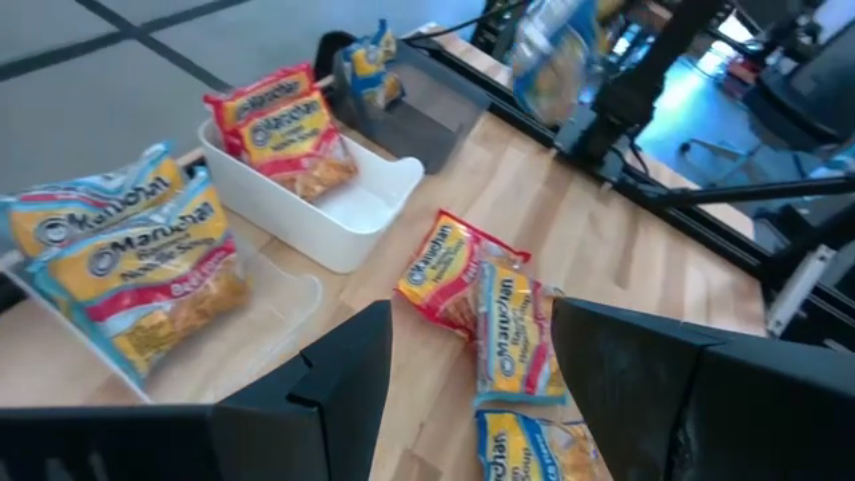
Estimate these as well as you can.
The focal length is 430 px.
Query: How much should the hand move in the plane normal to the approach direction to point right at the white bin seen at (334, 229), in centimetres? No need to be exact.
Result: left 10, down 7
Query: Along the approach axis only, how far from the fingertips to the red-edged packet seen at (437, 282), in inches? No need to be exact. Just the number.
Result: 12
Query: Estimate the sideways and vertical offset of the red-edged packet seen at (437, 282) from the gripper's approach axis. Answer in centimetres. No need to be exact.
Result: left 1, down 13
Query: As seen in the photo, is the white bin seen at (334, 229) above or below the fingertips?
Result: above
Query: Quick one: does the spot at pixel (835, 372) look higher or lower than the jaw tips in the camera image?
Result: lower
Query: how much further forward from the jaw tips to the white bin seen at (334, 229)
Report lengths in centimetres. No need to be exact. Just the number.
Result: 28
